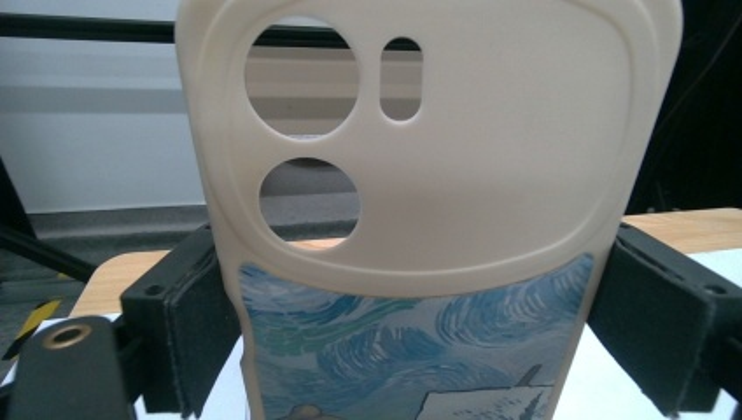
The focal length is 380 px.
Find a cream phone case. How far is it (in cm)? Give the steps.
Location: (438, 175)
Opposite edges: (209, 210), (623, 210)
Apparent size = 623 − 209 = 414 px
Real size ≈ 7.5 cm
Depth = focal length × real size / apparent size = 380 × 7.5 / 414 = 6.9 cm
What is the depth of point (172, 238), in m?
1.31
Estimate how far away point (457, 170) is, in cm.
6.3
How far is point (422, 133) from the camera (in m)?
0.06
